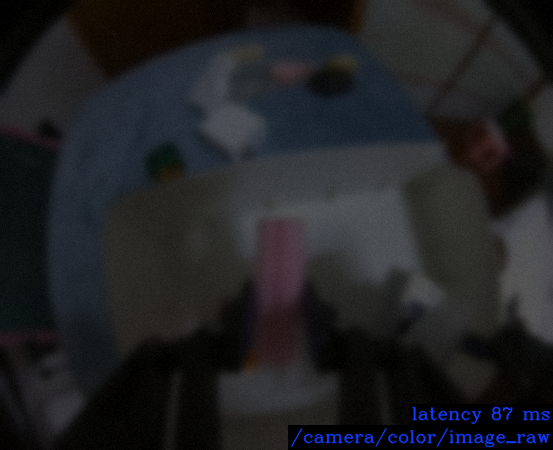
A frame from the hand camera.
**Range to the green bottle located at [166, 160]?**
The camera is 18.5 cm from the green bottle located at [166, 160].

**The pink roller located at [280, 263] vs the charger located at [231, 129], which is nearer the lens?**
Should be the pink roller.

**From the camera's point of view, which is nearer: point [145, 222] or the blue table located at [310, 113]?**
Closer: point [145, 222]

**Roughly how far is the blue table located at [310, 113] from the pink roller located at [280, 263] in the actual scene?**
It comes to 21.2 cm.

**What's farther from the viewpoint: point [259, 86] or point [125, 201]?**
Point [259, 86] sits farther back.

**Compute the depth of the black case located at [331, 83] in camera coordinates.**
22.3 cm or so.

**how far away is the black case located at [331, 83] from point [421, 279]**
The distance is about 25.5 cm.

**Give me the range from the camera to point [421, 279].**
Maybe 16.8 cm.

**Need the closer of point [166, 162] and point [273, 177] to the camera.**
Point [273, 177] is the nearer one.

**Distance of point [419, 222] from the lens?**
It's about 20.5 cm away.

